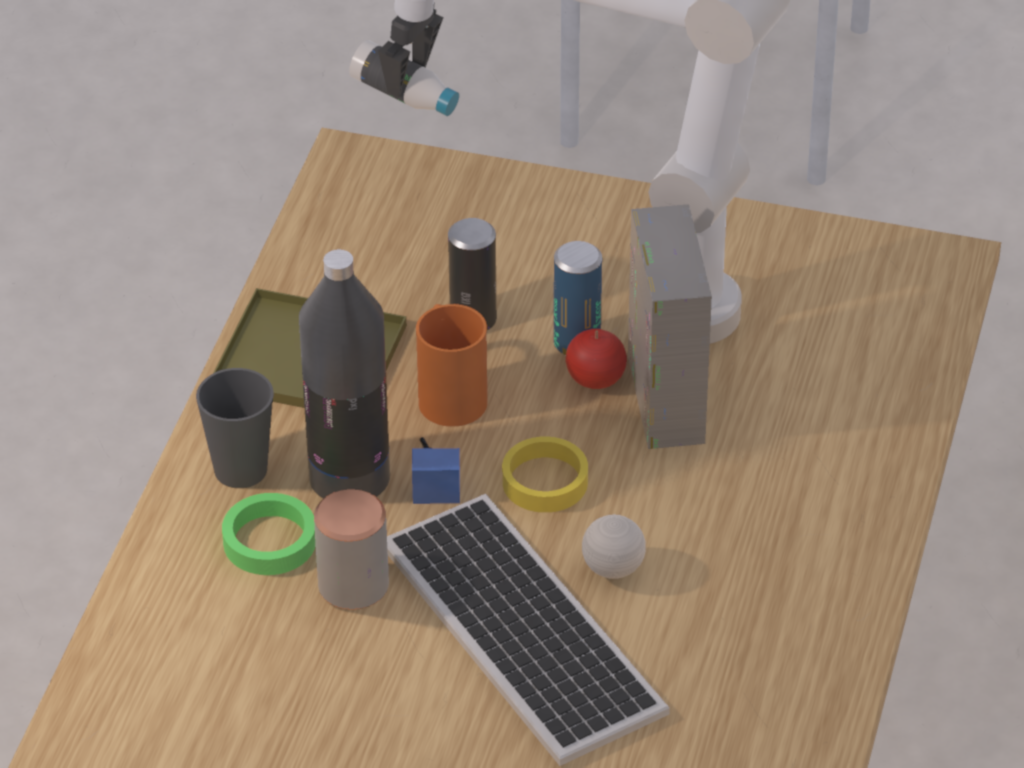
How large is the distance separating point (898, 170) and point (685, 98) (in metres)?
0.359

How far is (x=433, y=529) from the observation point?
3.746m

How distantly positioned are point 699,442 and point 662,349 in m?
0.149

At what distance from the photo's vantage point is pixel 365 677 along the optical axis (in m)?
3.616

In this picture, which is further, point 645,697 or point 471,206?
point 471,206

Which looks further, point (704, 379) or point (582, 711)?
point (704, 379)

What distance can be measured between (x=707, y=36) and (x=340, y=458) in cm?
58.8

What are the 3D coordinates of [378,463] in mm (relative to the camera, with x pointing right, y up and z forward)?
(-142, -85, 3776)

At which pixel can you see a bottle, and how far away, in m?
(344, 383), 3.675 m

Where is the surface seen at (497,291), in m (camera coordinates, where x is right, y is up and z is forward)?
(-0.017, 0.106, 4.046)

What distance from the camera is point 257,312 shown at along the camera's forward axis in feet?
13.182

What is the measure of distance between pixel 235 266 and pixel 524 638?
1.657 meters

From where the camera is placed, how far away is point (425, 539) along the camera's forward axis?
373.5cm

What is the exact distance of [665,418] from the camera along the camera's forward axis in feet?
12.557

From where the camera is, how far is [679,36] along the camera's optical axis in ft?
18.273

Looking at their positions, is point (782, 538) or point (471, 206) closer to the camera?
point (782, 538)

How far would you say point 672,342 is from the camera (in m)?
3.752

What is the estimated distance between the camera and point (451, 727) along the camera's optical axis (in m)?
3.566
